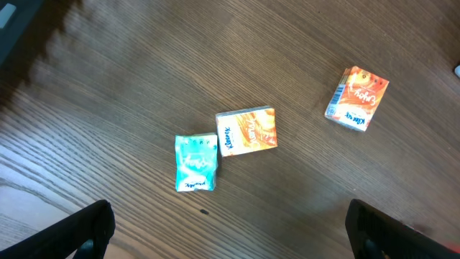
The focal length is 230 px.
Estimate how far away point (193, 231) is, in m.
0.332
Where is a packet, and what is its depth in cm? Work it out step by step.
Pixel: (197, 146)
Edge pixels: (196, 135), (197, 189)
Size in pixels = √((197 − 196)² + (189 − 135)²) = 54 px
Physical size ≈ 6.7 cm
Depth = focal length × physical size ÷ size in pixels = 230 × 6.7 ÷ 54 = 28.5 cm
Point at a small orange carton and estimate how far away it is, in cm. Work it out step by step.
Pixel: (358, 94)
Edge pixels: (344, 125), (368, 72)
Size in pixels = √((368 − 344)² + (125 − 72)²) = 58 px
Physical size ≈ 7.5 cm
Depth = focal length × physical size ÷ size in pixels = 230 × 7.5 ÷ 58 = 29.7 cm
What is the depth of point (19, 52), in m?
0.265
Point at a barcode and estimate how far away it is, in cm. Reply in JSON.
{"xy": [339, 91], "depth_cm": 31.1}
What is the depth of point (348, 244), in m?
0.373
